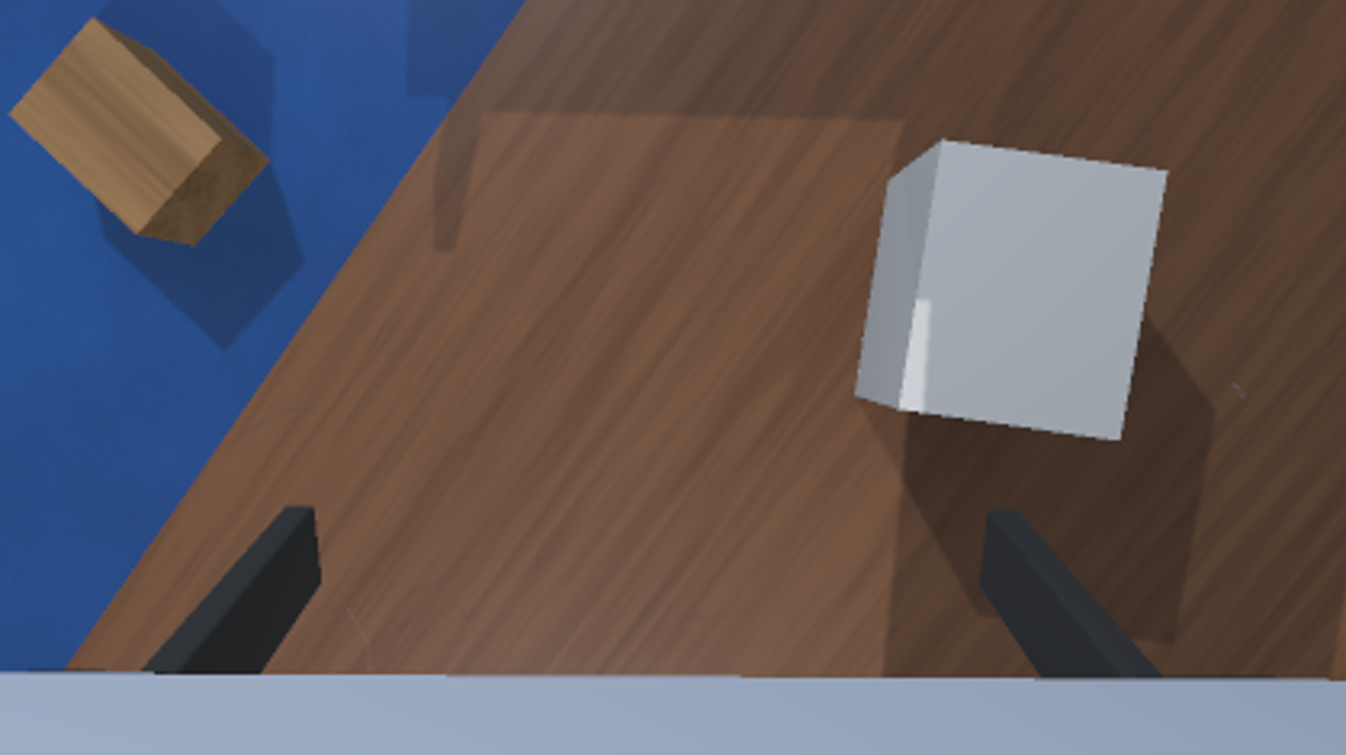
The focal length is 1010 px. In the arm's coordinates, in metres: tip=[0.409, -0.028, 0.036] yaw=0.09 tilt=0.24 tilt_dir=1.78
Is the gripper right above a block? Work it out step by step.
Block: at (1010, 287)
Spot straight below the gripper: (658, 484)
Error right in the image ≈ 0.061 m
Error up in the image ≈ 0.041 m
Image right, in the arm's axes = (cos(yaw), sin(yaw)) = (cos(0.09), sin(0.09)) = (0.996, 0.090)
Image up, in the arm's axes = (-sin(yaw), cos(yaw)) = (-0.090, 0.996)
Move = error right × image right + error up × image up = 0.061 × (0.996, 0.090) + 0.041 × (-0.090, 0.996) = (0.057, 0.046) m
New position = tip + move = (0.409, -0.028) + (0.057, 0.046) = (0.466, 0.018) m
Distance to move = √(0.057² + 0.046²) = 0.073 m
Lined up (within 0.02 m)? 0.073 ≥ 0.02, so no
